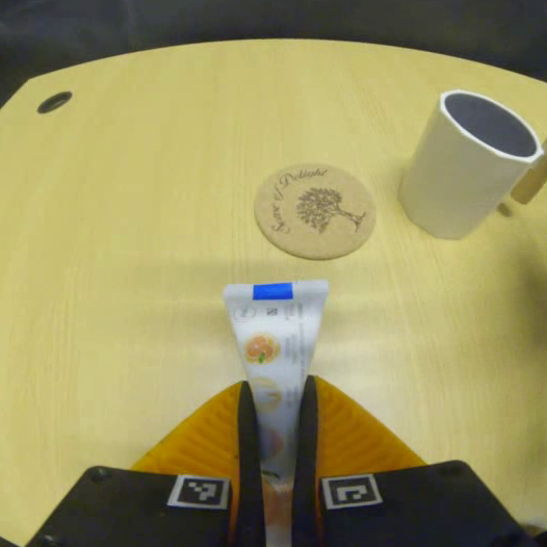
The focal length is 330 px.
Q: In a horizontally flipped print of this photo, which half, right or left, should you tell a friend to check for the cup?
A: Left.
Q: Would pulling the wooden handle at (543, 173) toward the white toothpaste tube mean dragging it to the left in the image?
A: Yes.
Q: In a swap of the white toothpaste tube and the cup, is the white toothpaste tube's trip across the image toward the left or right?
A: Right.
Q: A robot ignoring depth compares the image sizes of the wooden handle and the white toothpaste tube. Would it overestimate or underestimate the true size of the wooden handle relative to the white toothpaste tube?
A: Underestimate.
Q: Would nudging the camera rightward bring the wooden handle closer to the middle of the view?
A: Yes.
